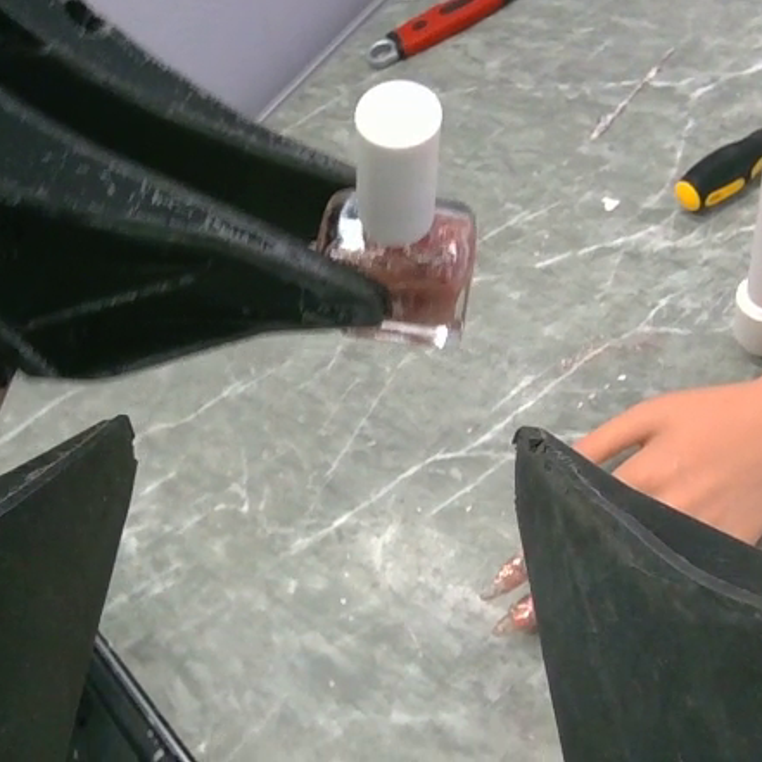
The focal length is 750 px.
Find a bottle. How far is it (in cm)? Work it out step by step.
Position in the image: (398, 235)
Endpoints: (333, 200), (474, 224)
Size in pixels = sqrt((474 - 333)^2 + (224 - 200)^2) = 143 px
Actual size: about 3.2 cm
Distance = focal length * actual size / size in pixels = 750 * 3.2 / 143 = 16.8 cm
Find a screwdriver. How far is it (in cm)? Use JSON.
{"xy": [730, 168], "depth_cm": 46.7}
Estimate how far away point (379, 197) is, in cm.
14.4
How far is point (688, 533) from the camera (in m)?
0.089
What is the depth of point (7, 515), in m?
0.096
